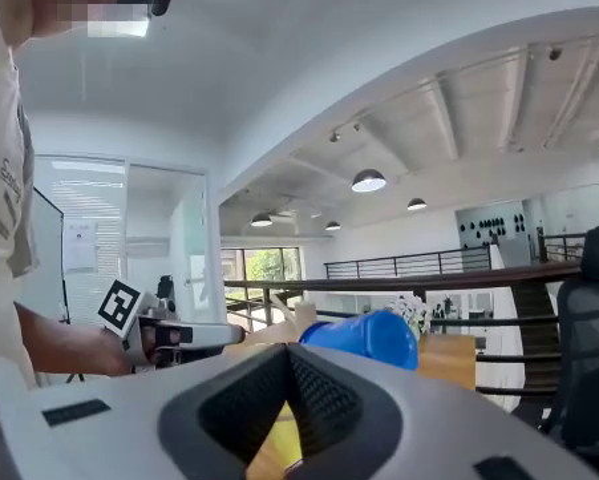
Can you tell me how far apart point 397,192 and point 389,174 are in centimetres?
84.5

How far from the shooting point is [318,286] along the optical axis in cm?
147.2

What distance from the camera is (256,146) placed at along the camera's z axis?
2013 millimetres

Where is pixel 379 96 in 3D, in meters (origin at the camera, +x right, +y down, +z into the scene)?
(0.574, -1.022, 1.216)

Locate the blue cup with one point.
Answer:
[365,339]

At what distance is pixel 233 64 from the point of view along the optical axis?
2068 mm

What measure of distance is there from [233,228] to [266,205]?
1.40 m

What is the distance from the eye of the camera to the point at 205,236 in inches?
95.96

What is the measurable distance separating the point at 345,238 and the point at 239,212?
14.311ft

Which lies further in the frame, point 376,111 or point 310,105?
point 376,111

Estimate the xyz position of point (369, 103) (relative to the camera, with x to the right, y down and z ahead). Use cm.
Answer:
(52.4, -100.7, 128.6)

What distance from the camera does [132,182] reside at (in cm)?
204.2

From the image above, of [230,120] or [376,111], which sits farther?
[376,111]

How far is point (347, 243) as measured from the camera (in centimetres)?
812.7

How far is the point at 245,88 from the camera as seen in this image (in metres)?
2.30

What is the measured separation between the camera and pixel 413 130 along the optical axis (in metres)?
4.12

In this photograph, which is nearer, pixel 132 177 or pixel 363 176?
pixel 132 177

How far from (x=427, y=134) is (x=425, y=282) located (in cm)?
503.0
